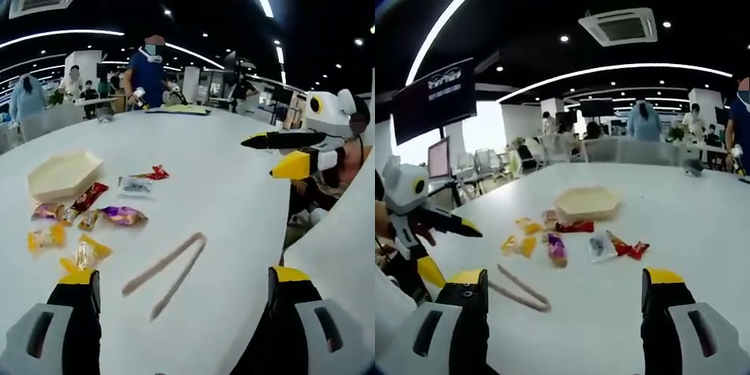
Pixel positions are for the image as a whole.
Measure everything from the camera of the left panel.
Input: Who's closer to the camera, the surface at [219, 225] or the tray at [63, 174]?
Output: The surface at [219, 225], I think.
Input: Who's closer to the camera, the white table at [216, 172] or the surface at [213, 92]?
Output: The white table at [216, 172], I think.
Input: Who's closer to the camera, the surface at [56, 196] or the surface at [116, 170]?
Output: The surface at [56, 196], I think.
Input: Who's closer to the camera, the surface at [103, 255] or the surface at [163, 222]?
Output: The surface at [103, 255], I think.
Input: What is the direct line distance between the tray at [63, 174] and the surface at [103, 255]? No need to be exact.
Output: Estimated: 0.28 m.
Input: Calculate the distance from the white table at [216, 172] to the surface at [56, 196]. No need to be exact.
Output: That's roughly 0.39 m.
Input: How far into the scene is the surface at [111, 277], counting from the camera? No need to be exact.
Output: The depth is 0.17 m.
